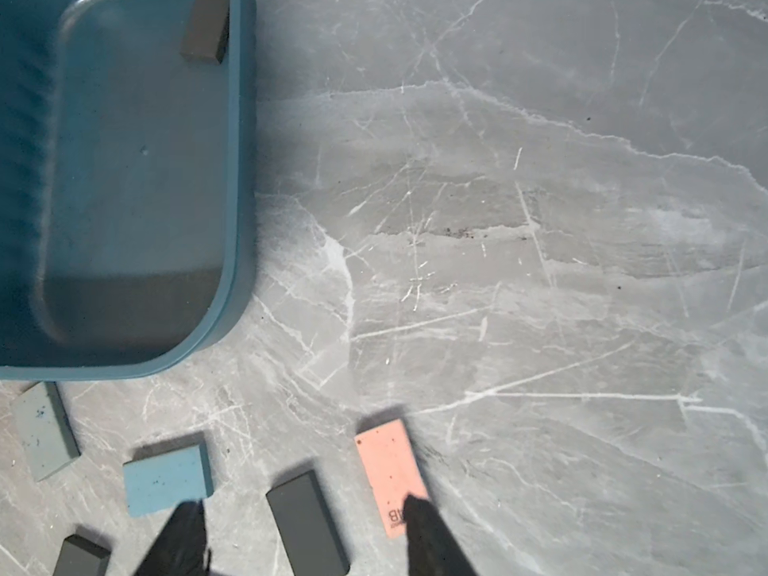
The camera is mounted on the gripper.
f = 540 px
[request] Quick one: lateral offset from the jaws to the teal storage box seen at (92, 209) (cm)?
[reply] 13 centimetres to the left.
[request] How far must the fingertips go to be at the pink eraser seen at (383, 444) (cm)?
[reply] 17 centimetres.
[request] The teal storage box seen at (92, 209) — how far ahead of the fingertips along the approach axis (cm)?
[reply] 23 centimetres.
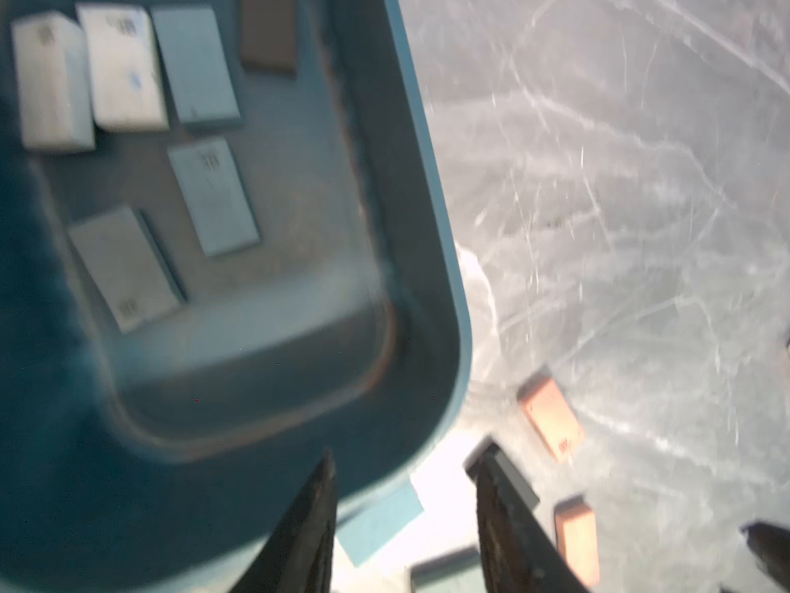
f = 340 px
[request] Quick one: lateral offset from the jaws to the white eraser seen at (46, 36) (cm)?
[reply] 14 centimetres to the left.
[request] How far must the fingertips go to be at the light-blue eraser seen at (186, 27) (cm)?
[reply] 19 centimetres.
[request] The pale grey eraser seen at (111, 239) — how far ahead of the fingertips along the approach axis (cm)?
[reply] 7 centimetres.
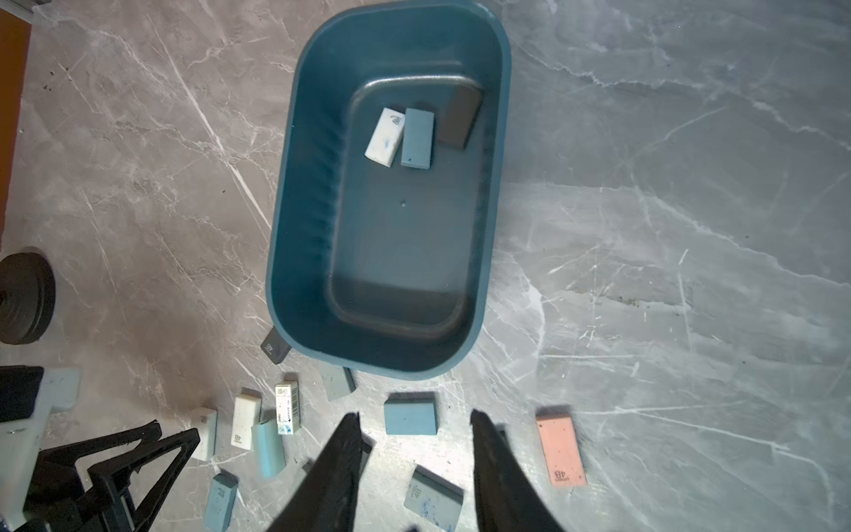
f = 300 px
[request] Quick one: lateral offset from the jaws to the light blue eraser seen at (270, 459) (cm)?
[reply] 14 centimetres to the left.
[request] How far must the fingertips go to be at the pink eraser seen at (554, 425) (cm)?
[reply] 18 centimetres.
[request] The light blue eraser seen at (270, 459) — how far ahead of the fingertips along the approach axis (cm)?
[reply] 11 centimetres.
